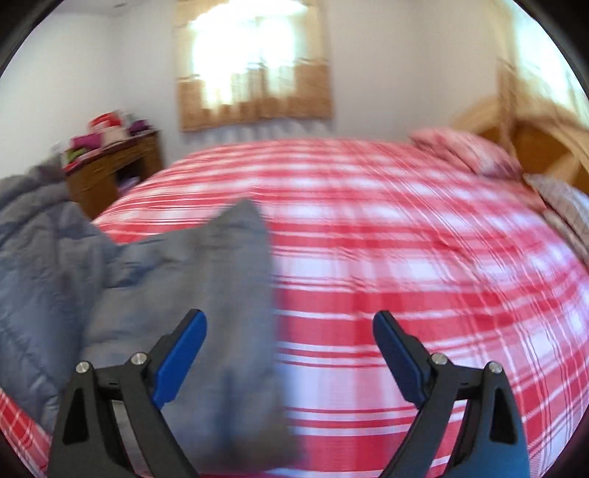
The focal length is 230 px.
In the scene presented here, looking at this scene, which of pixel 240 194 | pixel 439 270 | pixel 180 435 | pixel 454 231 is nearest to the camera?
pixel 180 435

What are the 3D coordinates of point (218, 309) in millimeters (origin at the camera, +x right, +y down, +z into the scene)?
(-65, 55, 213)

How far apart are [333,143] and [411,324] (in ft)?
3.500

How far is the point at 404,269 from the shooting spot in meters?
0.273

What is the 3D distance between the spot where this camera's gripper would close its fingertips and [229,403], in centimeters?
9.0

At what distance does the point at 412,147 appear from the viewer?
3.378 feet

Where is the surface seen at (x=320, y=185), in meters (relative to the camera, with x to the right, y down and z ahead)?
(0.087, -0.166, 0.540)

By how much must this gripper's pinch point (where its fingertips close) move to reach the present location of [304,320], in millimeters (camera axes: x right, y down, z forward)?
(19, 33, 95)

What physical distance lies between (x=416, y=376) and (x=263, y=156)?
3.002 feet

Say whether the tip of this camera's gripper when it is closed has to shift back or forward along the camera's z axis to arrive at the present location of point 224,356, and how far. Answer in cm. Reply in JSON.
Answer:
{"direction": "forward", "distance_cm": 4.3}

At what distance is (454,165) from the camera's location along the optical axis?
0.731m

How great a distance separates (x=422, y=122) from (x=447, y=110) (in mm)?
352

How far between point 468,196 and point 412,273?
47.4 centimetres

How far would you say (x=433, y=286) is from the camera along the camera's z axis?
0.798 ft

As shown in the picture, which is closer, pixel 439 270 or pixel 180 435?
pixel 180 435

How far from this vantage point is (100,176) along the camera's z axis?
1.193m

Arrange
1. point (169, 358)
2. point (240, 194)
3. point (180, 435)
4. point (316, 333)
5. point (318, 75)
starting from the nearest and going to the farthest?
point (169, 358) → point (180, 435) → point (316, 333) → point (240, 194) → point (318, 75)

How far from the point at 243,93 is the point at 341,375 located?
207.5 cm

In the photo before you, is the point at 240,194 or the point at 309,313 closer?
the point at 309,313

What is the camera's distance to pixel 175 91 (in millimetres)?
1566

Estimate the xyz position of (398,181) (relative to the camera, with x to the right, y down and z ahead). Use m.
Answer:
(0.322, -0.203, 0.564)

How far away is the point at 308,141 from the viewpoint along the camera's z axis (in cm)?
114.6

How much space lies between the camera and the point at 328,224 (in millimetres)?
382

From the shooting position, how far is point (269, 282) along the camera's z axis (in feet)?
0.785

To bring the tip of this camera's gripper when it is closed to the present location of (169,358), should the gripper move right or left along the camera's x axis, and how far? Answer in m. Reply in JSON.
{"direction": "left", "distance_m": 0.046}

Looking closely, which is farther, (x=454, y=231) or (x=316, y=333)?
(x=454, y=231)

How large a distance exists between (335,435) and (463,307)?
209 mm
